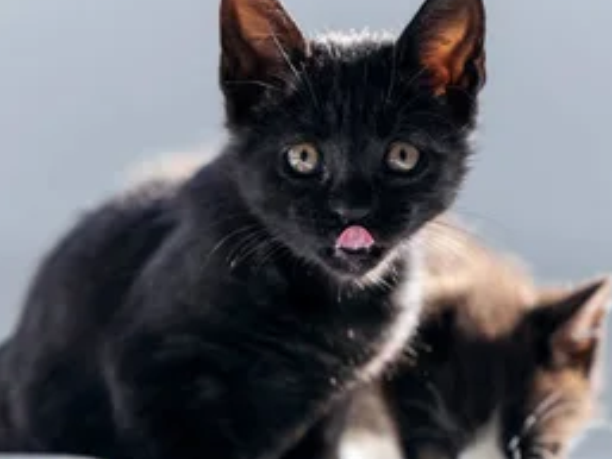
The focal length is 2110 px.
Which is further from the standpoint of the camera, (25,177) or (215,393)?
(25,177)

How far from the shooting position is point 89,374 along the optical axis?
8.62ft

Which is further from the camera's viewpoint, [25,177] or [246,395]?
[25,177]

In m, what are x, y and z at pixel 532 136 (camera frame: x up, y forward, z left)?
(0.25, 5.79, -0.62)

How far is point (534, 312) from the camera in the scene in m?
2.82

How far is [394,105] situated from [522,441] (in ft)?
1.90

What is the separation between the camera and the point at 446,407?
2.69 metres

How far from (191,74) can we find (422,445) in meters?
3.20

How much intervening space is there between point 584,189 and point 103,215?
3150mm

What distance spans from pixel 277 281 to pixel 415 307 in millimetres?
214

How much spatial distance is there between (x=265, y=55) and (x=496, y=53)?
3541 mm

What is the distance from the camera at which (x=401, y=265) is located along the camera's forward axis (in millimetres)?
2520

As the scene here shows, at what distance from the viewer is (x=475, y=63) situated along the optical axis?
2373 mm

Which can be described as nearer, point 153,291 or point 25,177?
point 153,291

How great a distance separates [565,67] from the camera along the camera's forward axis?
5.84 metres

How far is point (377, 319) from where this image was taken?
96.8 inches

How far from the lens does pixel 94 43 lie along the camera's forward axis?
228 inches

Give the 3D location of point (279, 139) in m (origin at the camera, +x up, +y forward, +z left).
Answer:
(0.10, 2.32, 0.03)

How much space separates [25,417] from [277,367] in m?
0.45

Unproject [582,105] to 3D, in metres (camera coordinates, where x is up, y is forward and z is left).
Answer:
(0.34, 5.82, -0.76)

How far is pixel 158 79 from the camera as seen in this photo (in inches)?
228
